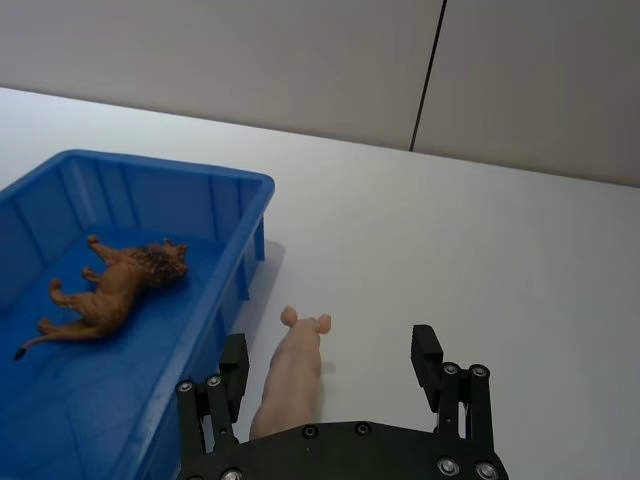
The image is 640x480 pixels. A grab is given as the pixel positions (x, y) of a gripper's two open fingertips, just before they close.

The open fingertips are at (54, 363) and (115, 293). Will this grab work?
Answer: No

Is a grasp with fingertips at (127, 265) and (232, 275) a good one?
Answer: No

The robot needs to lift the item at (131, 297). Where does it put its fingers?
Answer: [[42, 307], [164, 306]]

